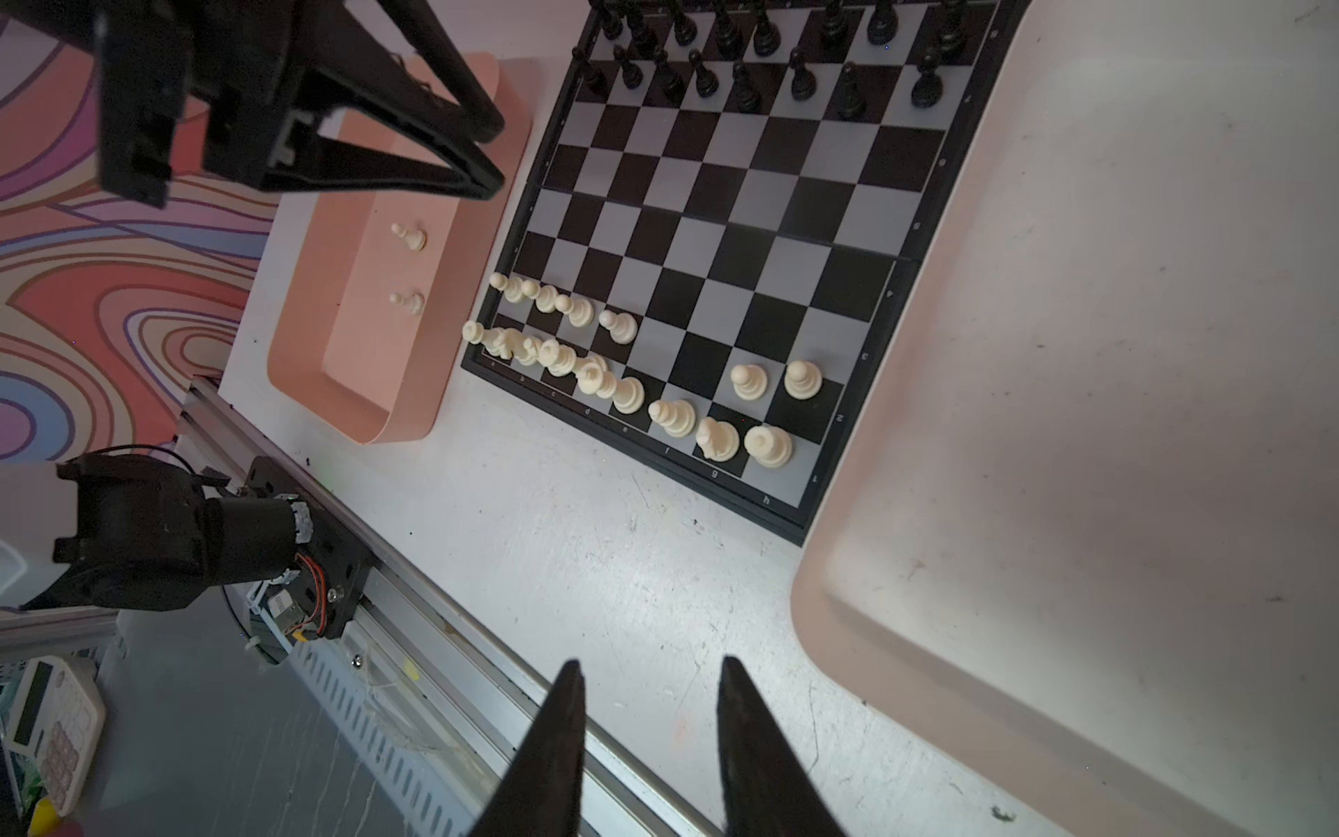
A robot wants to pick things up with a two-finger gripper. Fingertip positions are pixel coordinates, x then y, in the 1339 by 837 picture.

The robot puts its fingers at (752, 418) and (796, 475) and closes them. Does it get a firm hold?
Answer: Yes

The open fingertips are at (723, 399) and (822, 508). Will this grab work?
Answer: No

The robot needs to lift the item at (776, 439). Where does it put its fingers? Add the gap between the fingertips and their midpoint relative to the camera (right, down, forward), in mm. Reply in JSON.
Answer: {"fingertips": [[740, 485], [805, 405]], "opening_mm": 45, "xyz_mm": [57, 13, 213]}

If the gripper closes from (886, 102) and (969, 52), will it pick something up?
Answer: Yes

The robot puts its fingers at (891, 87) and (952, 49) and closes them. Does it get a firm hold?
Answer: Yes

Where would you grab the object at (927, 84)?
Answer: [[891, 94], [960, 57]]

